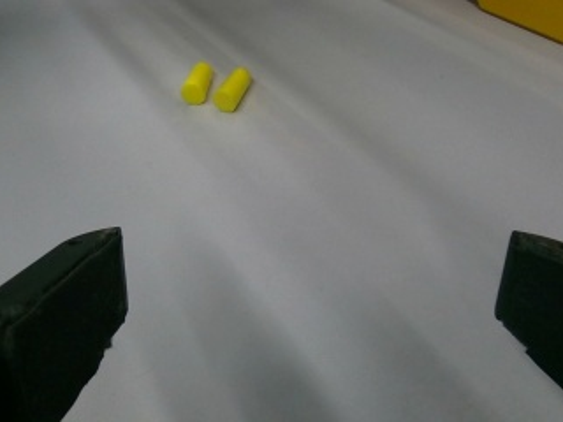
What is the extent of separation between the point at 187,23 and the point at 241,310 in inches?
7.70

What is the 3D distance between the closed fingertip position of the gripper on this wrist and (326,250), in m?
0.03

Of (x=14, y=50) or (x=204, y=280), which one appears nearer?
(x=204, y=280)

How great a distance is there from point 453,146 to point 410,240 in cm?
5.0

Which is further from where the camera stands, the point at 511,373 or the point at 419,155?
the point at 419,155

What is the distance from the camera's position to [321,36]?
0.714 feet

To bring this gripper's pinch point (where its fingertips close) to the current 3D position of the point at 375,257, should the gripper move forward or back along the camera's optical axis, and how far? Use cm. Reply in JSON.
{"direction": "forward", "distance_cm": 2.6}

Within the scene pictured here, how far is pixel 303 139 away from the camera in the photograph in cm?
17.5

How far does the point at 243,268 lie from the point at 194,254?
0.069ft

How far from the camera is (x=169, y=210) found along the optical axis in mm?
162

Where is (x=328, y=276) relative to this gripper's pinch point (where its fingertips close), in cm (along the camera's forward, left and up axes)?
(2.4, -1.0, -1.7)

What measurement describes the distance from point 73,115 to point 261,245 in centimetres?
13.8

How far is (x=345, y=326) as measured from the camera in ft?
0.41

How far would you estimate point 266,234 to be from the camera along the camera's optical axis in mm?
149

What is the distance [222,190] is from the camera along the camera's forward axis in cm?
16.4

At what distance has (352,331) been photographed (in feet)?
0.41

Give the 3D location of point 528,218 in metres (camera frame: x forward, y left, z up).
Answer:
(0.140, -0.089, -0.003)

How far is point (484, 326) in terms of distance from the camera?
0.397 feet

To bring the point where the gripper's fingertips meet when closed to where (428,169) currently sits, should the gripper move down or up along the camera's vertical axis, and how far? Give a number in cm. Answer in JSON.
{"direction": "up", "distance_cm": 2.3}

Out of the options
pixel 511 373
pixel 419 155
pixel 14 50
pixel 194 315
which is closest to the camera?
pixel 511 373

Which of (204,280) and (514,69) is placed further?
(514,69)

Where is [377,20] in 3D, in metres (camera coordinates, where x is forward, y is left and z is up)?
(0.219, -0.055, 0.109)

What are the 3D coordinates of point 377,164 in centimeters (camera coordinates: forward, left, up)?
(16.2, -4.0, 2.0)

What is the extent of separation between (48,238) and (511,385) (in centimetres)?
17.8

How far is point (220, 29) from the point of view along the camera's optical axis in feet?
0.77

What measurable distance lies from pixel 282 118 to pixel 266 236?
0.213 feet

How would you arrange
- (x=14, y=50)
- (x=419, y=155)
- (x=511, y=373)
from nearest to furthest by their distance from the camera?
(x=511, y=373), (x=419, y=155), (x=14, y=50)
